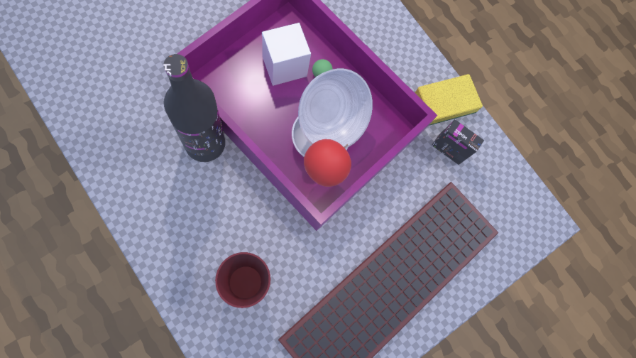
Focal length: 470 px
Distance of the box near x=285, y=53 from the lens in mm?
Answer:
853 millimeters
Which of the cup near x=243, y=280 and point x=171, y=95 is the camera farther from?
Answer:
the cup near x=243, y=280
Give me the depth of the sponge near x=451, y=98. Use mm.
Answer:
935 millimeters
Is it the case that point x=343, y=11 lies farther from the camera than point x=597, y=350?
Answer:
no
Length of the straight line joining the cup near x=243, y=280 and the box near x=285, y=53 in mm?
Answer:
410 millimeters
